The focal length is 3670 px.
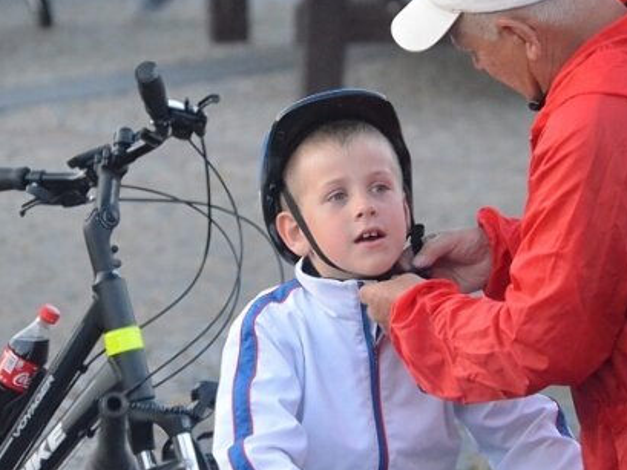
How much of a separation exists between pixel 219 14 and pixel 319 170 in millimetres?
15209

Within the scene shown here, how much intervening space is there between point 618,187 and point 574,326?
0.67ft

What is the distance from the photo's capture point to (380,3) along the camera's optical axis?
18215 millimetres

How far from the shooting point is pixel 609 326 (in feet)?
16.7

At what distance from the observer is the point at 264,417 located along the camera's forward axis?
5463mm

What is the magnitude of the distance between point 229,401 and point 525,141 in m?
11.2

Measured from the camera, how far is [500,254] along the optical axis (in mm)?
5960

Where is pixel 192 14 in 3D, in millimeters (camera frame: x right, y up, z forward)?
(-761, 1387, 23050)

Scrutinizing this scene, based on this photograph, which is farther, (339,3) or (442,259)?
(339,3)

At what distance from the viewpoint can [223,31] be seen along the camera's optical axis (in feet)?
68.9

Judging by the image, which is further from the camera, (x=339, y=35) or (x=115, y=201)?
(x=339, y=35)

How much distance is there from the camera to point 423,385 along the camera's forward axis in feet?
17.4

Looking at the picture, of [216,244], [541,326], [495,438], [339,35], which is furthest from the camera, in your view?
[339,35]

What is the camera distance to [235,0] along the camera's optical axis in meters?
21.0

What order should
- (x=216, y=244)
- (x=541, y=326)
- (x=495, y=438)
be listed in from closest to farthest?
(x=541, y=326) < (x=495, y=438) < (x=216, y=244)

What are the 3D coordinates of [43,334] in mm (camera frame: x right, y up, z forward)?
(-509, -188, 6916)

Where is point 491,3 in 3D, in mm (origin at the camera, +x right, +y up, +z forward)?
(256, 333, 5278)

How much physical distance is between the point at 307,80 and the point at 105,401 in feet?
41.0

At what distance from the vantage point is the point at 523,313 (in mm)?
5061

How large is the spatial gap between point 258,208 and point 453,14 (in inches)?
365

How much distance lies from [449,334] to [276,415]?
35 centimetres

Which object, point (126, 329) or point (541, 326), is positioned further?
point (126, 329)

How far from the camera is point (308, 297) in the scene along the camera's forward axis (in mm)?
5765
